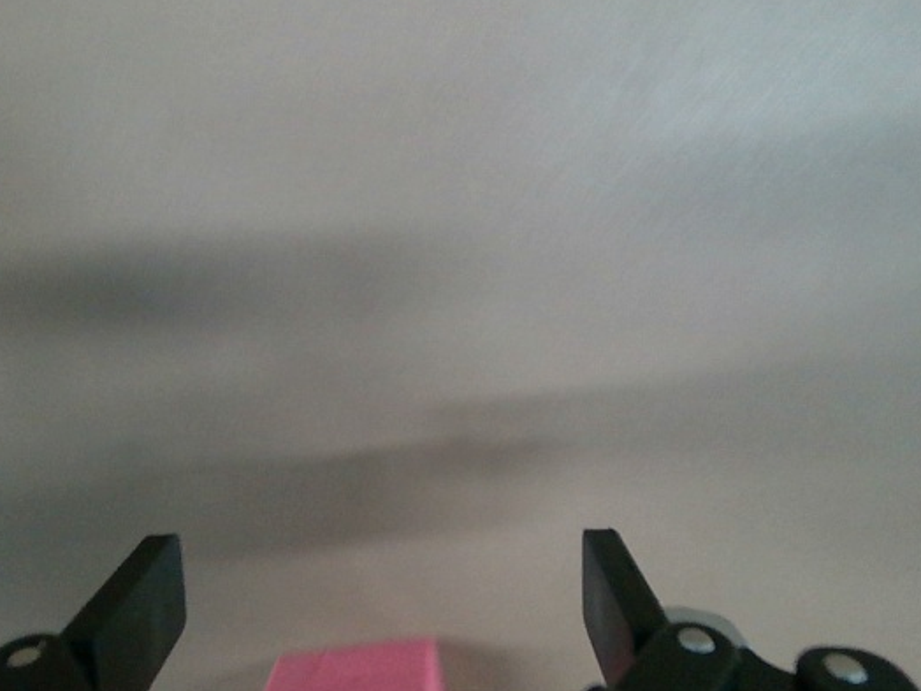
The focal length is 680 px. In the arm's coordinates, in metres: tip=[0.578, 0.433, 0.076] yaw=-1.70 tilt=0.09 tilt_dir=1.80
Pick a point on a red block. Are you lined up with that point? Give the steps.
Red block: pixel (352, 677)
Where the gripper would land: (414, 430)
Error right in the picture ≈ -0.023 m
Error up in the picture ≈ -0.092 m
Picture right, in the arm's axes = (cos(yaw), sin(yaw)) = (cos(-1.70), sin(-1.70)) = (-0.129, -0.992)
Picture up, in the arm's axes = (-sin(yaw), cos(yaw)) = (0.992, -0.129)
Move = error right · picture right + error up · picture up = -0.023 · (-0.129, -0.992) + (-0.092) · (0.992, -0.129) = (-0.088, 0.035) m
New position = tip + move = (0.578, 0.433) + (-0.088, 0.035) = (0.490, 0.468) m
Length of the move = √((-0.088)² + 0.035²) = 0.095 m
Lined up (within 0.02 m)? 0.095 ≥ 0.02, so no
